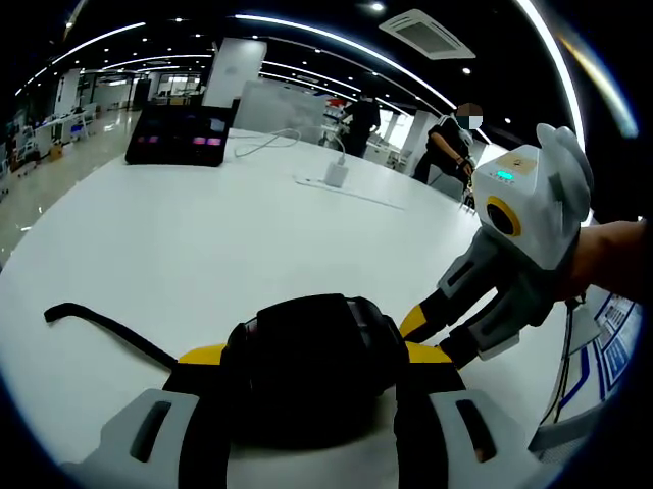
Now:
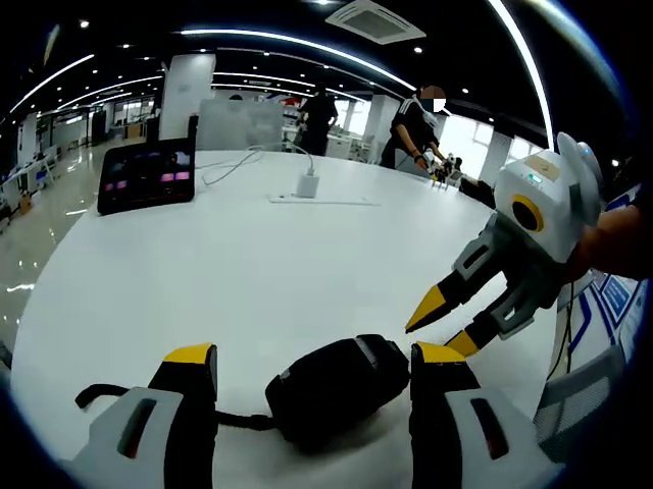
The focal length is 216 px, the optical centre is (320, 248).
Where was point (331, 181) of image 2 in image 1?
[359, 176]
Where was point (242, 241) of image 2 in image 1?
[258, 209]
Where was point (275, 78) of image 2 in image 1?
[324, 77]
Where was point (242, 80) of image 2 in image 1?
[290, 74]
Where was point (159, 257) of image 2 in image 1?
[173, 207]
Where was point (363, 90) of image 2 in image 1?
[408, 103]
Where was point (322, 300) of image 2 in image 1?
[326, 278]
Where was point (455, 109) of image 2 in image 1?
[496, 138]
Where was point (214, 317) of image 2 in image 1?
[209, 268]
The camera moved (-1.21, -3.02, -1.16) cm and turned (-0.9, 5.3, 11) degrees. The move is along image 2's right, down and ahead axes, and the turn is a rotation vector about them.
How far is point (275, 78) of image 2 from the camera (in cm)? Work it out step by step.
In image 1: (324, 77)
Lens distortion: too large to triangulate
Estimated depth ≈ 453.9 cm
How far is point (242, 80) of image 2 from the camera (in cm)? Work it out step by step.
In image 1: (290, 74)
Lens distortion: too large to triangulate
Estimated depth ≈ 441.2 cm
